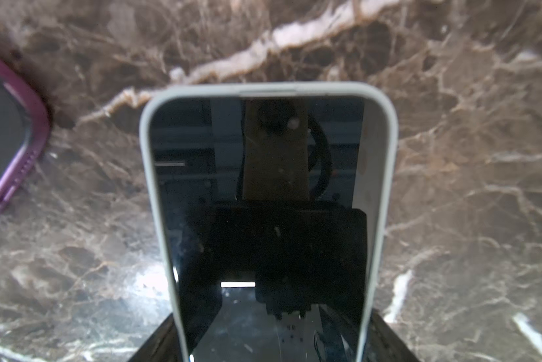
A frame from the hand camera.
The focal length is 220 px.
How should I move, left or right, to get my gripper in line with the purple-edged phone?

left

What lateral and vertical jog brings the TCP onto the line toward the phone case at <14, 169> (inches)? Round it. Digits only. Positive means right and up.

-3, +2

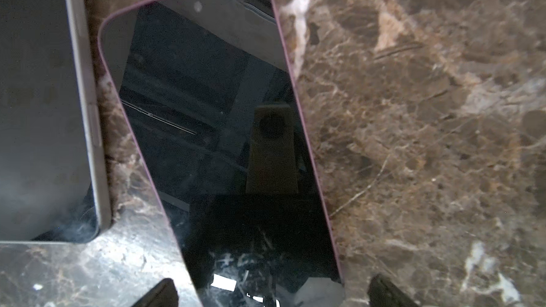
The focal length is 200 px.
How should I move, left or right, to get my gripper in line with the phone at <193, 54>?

left

